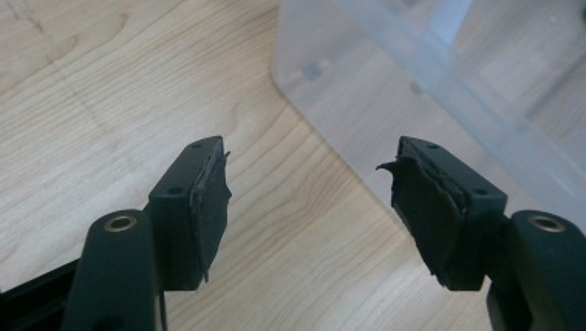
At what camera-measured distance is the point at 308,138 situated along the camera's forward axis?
0.207 m

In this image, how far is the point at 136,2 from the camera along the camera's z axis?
22.0 centimetres

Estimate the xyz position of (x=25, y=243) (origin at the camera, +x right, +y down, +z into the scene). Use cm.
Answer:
(-13.2, 3.9, 16.1)

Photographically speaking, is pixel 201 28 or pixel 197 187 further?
pixel 201 28

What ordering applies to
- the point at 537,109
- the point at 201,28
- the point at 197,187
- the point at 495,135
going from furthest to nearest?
the point at 537,109
the point at 201,28
the point at 495,135
the point at 197,187

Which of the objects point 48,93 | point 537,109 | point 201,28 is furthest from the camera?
point 537,109

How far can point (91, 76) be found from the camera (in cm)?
19.7

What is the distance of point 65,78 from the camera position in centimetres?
19.4

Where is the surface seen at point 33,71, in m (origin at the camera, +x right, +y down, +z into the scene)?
(-0.152, -0.055, 0.192)

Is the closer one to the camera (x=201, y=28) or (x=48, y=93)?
(x=48, y=93)

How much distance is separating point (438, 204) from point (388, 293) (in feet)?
0.381

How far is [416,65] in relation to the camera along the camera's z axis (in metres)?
0.117

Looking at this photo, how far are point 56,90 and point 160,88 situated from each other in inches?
2.27

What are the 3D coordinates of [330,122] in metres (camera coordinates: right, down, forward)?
(0.021, -0.024, 0.192)

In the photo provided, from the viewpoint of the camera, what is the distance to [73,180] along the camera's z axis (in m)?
0.175

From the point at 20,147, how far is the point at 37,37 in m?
0.072

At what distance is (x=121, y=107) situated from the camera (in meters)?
0.194

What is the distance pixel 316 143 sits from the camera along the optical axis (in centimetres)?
20.7

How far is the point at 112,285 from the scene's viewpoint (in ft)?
0.184

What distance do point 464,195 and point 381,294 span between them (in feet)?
0.402

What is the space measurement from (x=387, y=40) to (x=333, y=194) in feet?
0.325

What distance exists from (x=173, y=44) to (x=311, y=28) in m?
0.104

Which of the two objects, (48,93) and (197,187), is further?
(48,93)
